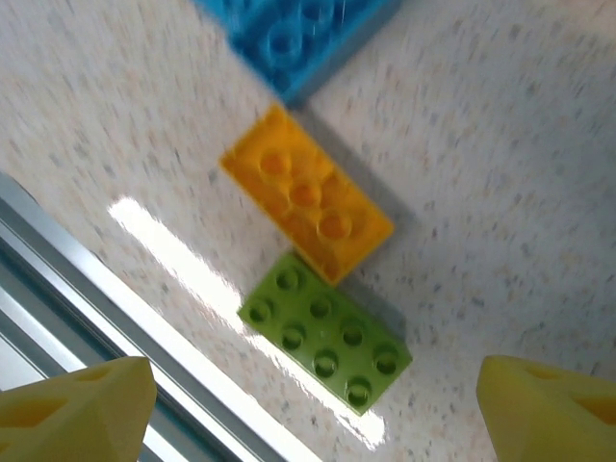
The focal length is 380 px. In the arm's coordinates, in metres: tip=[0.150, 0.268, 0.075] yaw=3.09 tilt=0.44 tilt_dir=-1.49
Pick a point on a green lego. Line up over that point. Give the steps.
Green lego: at (325, 333)
Spot straight below the gripper: (322, 324)
Error right in the picture ≈ 0.001 m
Error up in the picture ≈ -0.003 m
Picture right, in the arm's axes = (cos(yaw), sin(yaw)) = (cos(3.09), sin(3.09)) = (-0.999, 0.052)
Picture up, in the arm's axes = (-sin(yaw), cos(yaw)) = (-0.052, -0.999)
Move = error right * picture right + error up * picture up = 0.001 * (-0.999, 0.052) + (-0.003) * (-0.052, -0.999) = (-0.001, 0.003) m
New position = tip + move = (0.150, 0.268) + (-0.001, 0.003) = (0.149, 0.271) m
Length of the move = sqrt((-0.001)^2 + 0.003^2) = 0.003 m
Already lined up (within 0.02 m)? 0.003 < 0.02, so yes
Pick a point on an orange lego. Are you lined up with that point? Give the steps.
Orange lego: at (308, 198)
Spot straight below the gripper: (322, 324)
Error right in the picture ≈ -0.005 m
Error up in the picture ≈ 0.047 m
Picture right, in the arm's axes = (cos(yaw), sin(yaw)) = (cos(3.09), sin(3.09)) = (-0.999, 0.052)
Picture up, in the arm's axes = (-sin(yaw), cos(yaw)) = (-0.052, -0.999)
Move = error right * picture right + error up * picture up = -0.005 * (-0.999, 0.052) + 0.047 * (-0.052, -0.999) = (0.003, -0.047) m
New position = tip + move = (0.150, 0.268) + (0.003, -0.047) = (0.153, 0.221) m
Length of the move = sqrt(0.003^2 + (-0.047)^2) = 0.047 m
Lined up (within 0.02 m)? 0.047 >= 0.02, so no
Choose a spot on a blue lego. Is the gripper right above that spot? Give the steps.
Blue lego: at (297, 34)
Spot straight below the gripper: (322, 324)
Error right in the picture ≈ -0.009 m
Error up in the picture ≈ 0.107 m
Picture right, in the arm's axes = (cos(yaw), sin(yaw)) = (cos(3.09), sin(3.09)) = (-0.999, 0.052)
Picture up, in the arm's axes = (-sin(yaw), cos(yaw)) = (-0.052, -0.999)
Move = error right * picture right + error up * picture up = -0.009 * (-0.999, 0.052) + 0.107 * (-0.052, -0.999) = (0.003, -0.107) m
New position = tip + move = (0.150, 0.268) + (0.003, -0.107) = (0.153, 0.161) m
Length of the move = sqrt(0.003^2 + (-0.107)^2) = 0.107 m
Lined up (within 0.02 m)? 0.107 >= 0.02, so no
